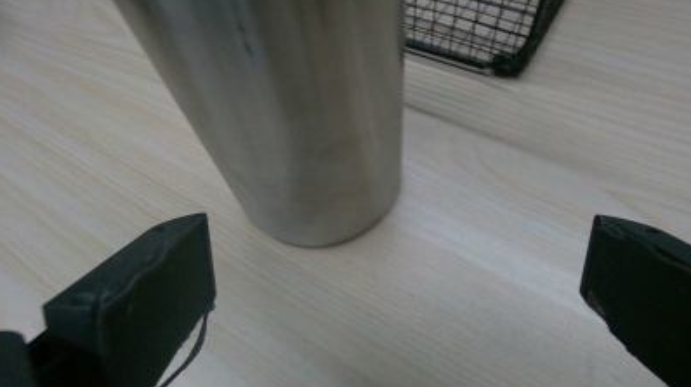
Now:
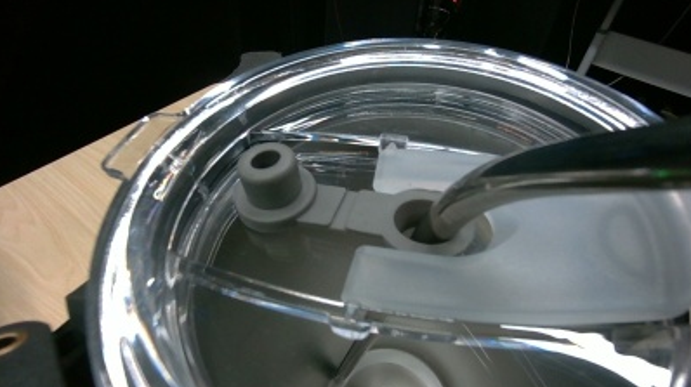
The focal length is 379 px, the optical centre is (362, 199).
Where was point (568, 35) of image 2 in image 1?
out of view
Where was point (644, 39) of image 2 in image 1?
out of view
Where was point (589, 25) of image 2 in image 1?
out of view
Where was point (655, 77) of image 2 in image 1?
out of view
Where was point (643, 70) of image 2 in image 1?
out of view
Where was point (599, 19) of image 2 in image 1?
out of view
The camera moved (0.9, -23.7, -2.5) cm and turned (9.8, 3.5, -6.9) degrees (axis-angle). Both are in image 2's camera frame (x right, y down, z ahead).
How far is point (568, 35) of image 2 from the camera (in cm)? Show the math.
Same point in image 1: out of view, so can't triangulate
Depth by eye ≈ 175.1 cm
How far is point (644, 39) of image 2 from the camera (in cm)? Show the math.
Same point in image 1: out of view, so can't triangulate
Depth by eye ≈ 167.3 cm
